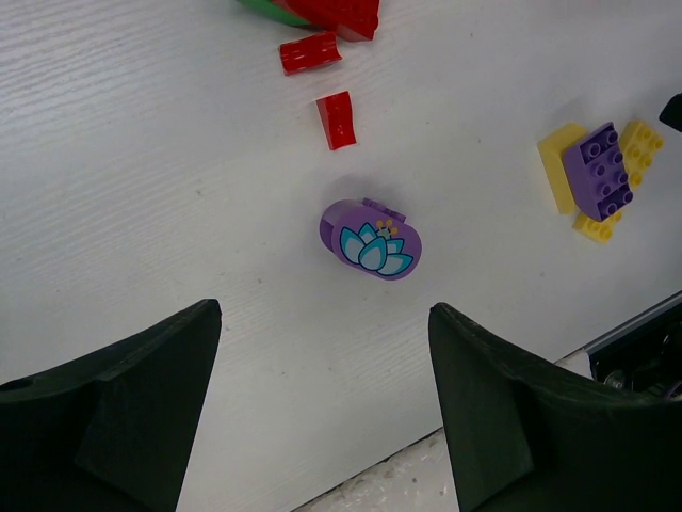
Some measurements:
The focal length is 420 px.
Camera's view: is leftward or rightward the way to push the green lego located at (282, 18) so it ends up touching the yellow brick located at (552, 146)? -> rightward
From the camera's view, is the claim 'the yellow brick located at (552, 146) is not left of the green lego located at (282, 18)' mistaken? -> no
